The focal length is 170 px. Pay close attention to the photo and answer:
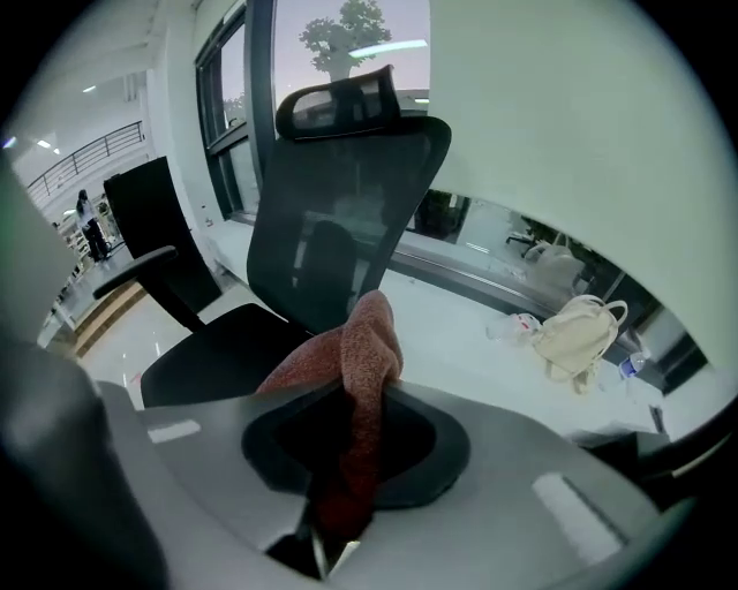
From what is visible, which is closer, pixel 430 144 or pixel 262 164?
pixel 430 144

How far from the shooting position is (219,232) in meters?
1.163

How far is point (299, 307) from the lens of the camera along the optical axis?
0.437m

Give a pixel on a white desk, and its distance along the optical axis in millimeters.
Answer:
(486,357), 443 millimeters

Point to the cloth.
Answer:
(362, 370)

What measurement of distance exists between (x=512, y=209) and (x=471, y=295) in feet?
1.186

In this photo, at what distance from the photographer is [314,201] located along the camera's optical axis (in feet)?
1.243

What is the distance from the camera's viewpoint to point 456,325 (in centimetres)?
53.3

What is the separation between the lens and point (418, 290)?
65.7 centimetres

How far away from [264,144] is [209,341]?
94.9 centimetres

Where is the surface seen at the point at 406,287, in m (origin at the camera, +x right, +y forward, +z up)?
(0.153, 0.671, 0.011)

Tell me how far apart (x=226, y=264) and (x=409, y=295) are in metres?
1.471

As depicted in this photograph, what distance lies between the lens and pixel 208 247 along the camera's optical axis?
1.295 meters

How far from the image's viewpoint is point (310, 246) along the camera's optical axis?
1.286 ft

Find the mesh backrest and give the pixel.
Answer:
[345,195]

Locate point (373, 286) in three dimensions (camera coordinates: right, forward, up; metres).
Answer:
(0.011, 0.340, 0.008)

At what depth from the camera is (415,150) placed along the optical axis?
0.886 feet

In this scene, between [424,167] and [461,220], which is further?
[461,220]

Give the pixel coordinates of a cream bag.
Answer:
(577, 327)

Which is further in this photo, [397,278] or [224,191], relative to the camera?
[224,191]

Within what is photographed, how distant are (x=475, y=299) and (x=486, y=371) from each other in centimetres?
28.1
